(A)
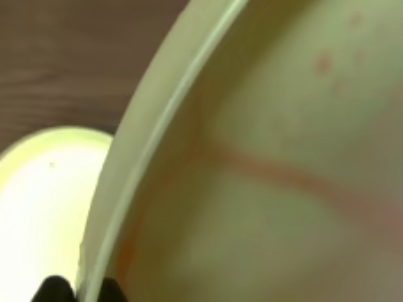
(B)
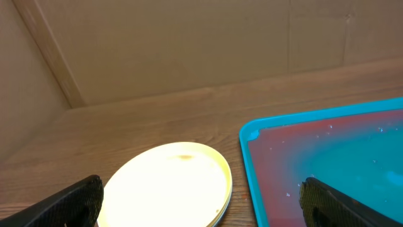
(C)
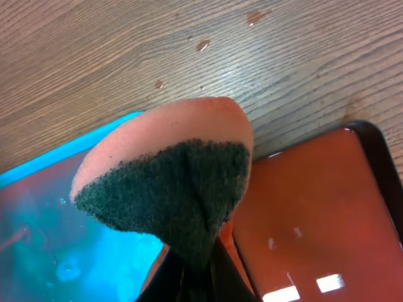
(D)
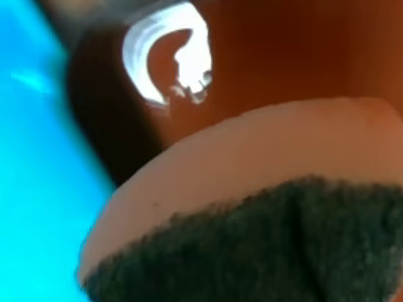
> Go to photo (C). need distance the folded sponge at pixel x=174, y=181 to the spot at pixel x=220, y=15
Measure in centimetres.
29.2
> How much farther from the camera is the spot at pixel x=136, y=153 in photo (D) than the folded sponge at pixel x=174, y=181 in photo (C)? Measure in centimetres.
13.0
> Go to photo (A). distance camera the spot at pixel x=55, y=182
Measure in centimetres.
40.6
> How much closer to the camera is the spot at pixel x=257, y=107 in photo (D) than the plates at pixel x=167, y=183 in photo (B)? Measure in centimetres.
12.5
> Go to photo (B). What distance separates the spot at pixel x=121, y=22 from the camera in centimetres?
56.3
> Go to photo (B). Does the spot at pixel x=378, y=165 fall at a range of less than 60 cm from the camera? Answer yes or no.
Yes
